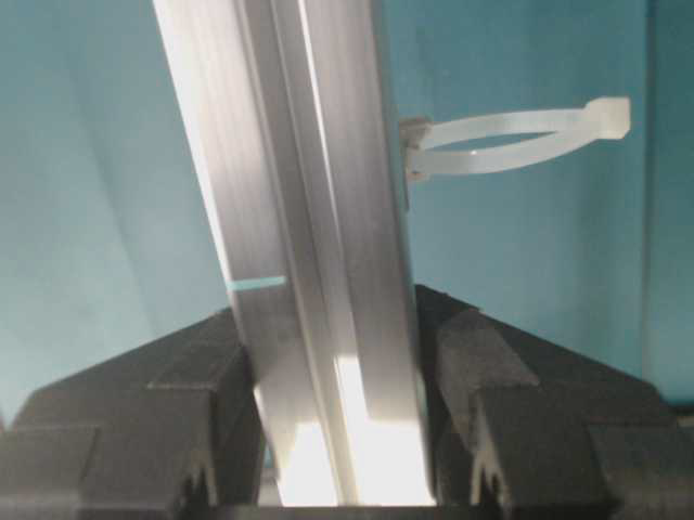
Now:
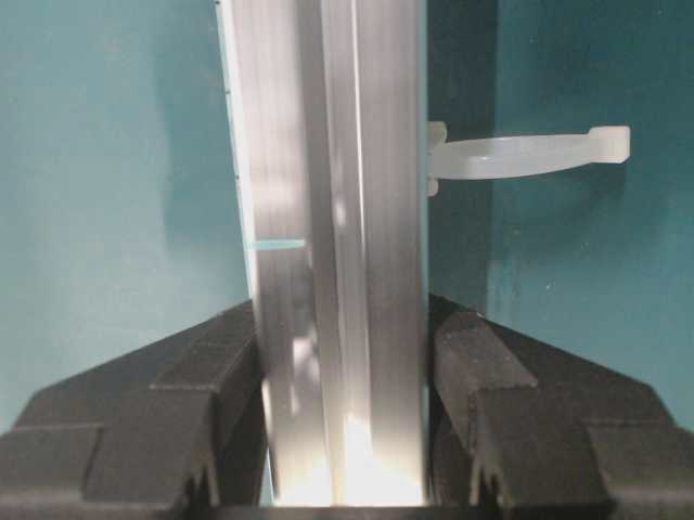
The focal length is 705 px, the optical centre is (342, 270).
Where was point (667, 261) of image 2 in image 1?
[498, 45]
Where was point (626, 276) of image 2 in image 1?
[480, 54]
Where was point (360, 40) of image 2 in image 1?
out of view
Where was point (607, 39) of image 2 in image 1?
out of view
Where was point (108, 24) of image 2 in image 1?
out of view
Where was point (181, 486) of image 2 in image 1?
on the gripper
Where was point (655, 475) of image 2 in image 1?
on the gripper
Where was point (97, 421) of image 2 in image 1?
on the gripper
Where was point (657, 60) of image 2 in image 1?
out of view
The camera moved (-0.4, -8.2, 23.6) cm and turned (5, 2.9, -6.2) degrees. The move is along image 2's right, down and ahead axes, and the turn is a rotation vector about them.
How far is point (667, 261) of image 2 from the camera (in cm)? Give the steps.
In image 1: (498, 45)
Lens distortion: small
With the camera's turn undone = (498, 45) rotated by (-5, -2.9, 6.2) degrees = (477, 128)
Shift in x = 477 - 667 = -190 px
Pixels from centre = 477 - 342 = 135 px
Depth = (focal length * move right - pixels from centre * move ahead) / shift = (705 * (-0.4) - 135 * 23.6) / (-190) = (-282 - 3186) / (-190) = -3468 / (-190) = 18.3 cm
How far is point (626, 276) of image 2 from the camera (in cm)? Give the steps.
In image 1: (480, 54)
Lens distortion: small
With the camera's turn undone = (480, 54) rotated by (-5, -2.9, 6.2) degrees = (459, 135)
Shift in x = 459 - 626 = -167 px
Pixels from centre = 459 - 342 = 117 px
Depth = (focal length * move right - pixels from centre * move ahead) / shift = (705 * (-0.4) - 117 * 23.6) / (-167) = (-282 - 2761.2) / (-167) = -3043.2 / (-167) = 18.2 cm
